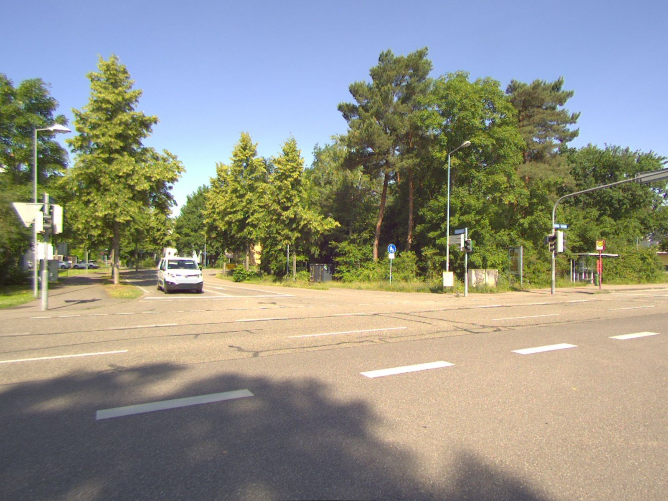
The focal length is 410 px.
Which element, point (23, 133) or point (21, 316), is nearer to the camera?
point (21, 316)

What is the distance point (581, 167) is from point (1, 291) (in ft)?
167

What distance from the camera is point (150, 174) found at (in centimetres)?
2328

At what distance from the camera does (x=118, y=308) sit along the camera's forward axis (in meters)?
12.5

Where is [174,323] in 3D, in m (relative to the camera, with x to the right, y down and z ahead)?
(-3.72, 1.64, 9.56)

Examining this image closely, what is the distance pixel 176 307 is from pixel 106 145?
15.6 m

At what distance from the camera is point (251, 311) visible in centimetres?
1191

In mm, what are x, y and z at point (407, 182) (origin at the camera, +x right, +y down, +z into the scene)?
(6052, -5386, 34007)

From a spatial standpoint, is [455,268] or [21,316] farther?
[455,268]

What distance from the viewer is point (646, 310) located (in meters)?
12.2

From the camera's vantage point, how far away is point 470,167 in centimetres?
2924

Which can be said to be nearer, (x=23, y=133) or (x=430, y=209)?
(x=23, y=133)

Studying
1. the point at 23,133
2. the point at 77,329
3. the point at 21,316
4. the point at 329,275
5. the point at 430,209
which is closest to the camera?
the point at 77,329

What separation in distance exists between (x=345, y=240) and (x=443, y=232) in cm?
1095

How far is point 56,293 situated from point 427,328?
17.7 m

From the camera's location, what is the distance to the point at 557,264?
3569 cm

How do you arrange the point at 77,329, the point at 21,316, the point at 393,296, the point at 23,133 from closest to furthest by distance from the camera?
the point at 77,329
the point at 21,316
the point at 393,296
the point at 23,133

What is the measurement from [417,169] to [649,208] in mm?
32373

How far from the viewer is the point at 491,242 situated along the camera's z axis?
3161cm

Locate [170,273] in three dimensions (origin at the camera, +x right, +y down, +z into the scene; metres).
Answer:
(-7.93, 1.08, 19.90)

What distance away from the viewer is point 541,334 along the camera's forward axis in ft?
26.6

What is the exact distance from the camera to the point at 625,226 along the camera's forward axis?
44.3 meters

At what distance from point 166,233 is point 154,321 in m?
67.2
